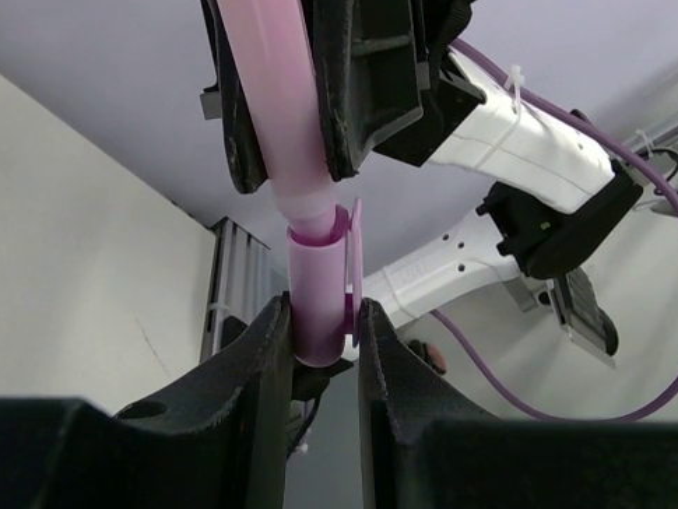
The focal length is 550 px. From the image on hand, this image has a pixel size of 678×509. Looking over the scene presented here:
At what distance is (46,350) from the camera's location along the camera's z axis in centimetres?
46.5

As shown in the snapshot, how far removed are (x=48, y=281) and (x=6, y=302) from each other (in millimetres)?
50

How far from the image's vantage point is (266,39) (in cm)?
9.9

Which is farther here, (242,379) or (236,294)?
(236,294)

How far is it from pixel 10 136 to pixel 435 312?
1.539 ft

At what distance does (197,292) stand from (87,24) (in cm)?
33.4

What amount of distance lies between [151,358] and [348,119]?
19.59 inches

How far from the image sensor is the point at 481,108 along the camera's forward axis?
320mm

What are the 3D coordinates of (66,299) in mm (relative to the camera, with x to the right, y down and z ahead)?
(-252, 42, 510)

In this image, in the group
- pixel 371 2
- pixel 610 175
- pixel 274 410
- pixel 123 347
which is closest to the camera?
pixel 274 410

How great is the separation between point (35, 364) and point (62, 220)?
0.557ft

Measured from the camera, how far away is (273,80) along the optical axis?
104 mm

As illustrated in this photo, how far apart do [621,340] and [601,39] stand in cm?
80.6

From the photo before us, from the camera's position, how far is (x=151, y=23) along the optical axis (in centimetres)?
63.0

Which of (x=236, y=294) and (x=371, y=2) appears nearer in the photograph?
(x=371, y=2)

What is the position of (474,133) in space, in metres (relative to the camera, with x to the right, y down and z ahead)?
(0.084, -0.075, 0.336)

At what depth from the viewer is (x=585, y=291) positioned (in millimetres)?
889

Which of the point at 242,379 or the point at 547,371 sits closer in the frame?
the point at 242,379

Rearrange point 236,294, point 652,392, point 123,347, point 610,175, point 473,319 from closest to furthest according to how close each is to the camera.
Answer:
point 610,175 → point 123,347 → point 236,294 → point 473,319 → point 652,392

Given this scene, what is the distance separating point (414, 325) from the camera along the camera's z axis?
3.649 feet

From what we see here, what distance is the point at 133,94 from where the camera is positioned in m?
0.680

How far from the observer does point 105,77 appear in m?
0.661

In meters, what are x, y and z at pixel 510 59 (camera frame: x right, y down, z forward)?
(0.229, -0.259, 0.717)
